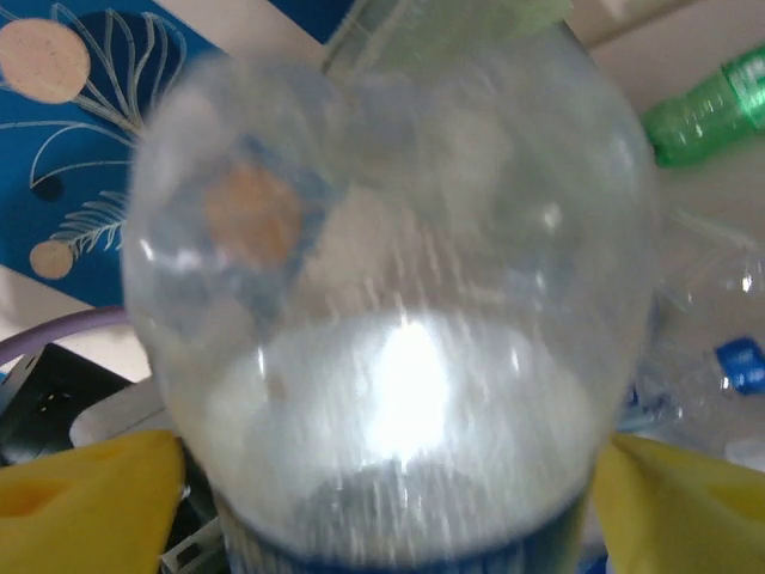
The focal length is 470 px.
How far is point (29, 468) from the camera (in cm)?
7.3
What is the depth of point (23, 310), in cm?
60.2
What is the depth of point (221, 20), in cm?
68.3
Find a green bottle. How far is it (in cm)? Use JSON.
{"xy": [689, 126], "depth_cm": 37.7}
